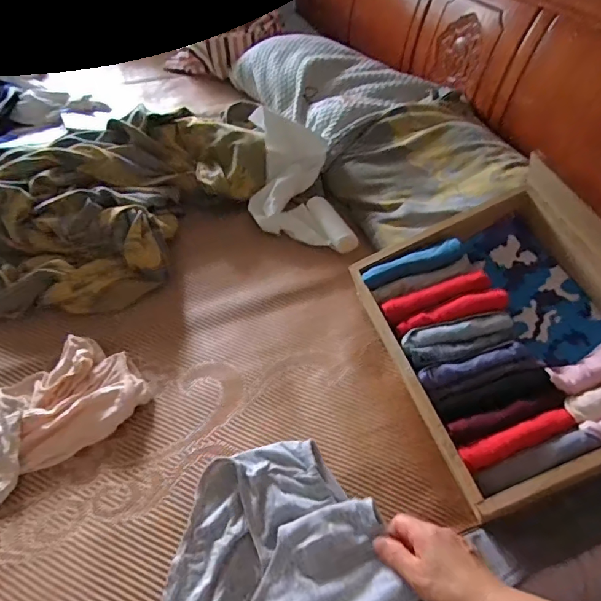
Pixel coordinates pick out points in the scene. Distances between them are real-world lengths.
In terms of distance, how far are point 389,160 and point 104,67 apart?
1.04 metres

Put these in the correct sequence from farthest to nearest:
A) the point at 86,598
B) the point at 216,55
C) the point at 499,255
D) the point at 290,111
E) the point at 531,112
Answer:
1. the point at 216,55
2. the point at 290,111
3. the point at 531,112
4. the point at 499,255
5. the point at 86,598

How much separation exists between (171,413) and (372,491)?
27.4cm

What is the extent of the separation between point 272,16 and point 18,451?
139.4 centimetres

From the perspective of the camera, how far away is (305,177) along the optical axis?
0.95 meters

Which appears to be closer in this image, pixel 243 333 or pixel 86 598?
pixel 86 598

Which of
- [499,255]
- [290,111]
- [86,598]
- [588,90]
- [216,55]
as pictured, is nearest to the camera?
[86,598]

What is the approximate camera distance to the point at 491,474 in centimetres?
52.3

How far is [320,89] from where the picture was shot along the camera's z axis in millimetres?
1132

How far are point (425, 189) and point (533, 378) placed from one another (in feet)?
1.42

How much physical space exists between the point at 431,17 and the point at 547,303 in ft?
2.97

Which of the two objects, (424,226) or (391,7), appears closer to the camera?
(424,226)

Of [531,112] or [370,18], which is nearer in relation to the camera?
[531,112]

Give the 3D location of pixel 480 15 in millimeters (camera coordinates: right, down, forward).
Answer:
(405, -640, 1067)

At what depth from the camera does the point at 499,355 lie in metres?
0.59

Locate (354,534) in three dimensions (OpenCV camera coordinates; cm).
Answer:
(5.8, 24.8, 50.4)

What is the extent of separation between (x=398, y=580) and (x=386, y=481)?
116mm

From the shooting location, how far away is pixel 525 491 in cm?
50.7

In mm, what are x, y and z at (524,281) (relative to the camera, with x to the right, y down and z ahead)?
(328, -27, 696)

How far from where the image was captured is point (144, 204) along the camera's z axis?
83.4 cm

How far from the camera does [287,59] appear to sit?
120.6cm

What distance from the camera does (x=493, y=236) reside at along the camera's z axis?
72.9cm

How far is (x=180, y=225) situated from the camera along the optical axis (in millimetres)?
899
